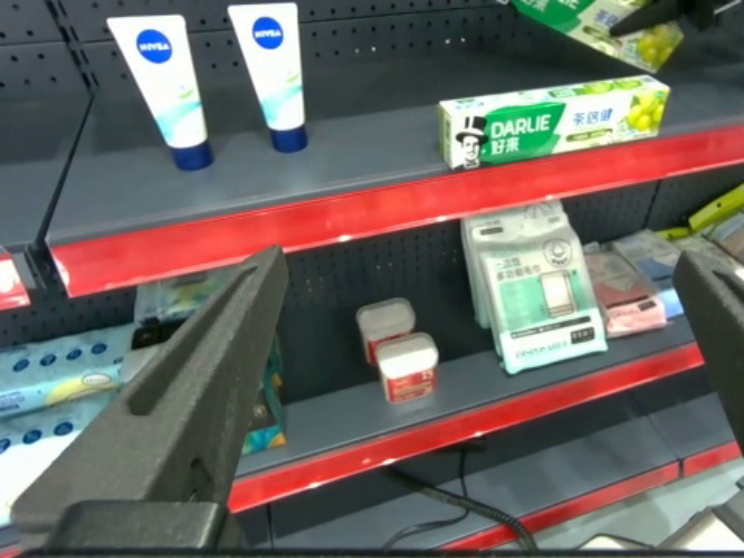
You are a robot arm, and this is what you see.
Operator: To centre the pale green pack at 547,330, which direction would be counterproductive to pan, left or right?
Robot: left
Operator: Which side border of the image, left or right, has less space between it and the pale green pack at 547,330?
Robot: right
